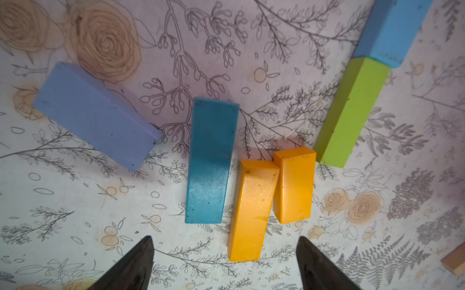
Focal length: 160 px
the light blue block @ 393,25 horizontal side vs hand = Right
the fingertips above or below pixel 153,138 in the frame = Below
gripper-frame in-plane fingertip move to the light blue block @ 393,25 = Right 10.5 cm, then up 10.8 cm
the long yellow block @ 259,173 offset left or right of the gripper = Right 2.4 cm
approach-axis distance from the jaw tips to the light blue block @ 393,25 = 6.2 cm
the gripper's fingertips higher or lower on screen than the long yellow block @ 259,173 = Lower
